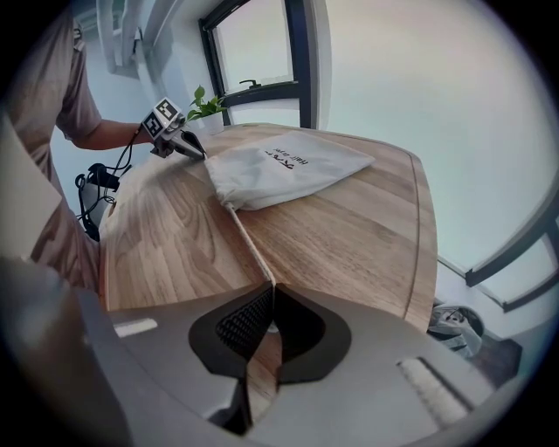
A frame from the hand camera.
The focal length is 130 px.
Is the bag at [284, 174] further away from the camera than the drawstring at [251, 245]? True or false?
True

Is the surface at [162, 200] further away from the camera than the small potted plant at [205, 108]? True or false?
False

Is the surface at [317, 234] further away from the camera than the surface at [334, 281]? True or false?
True

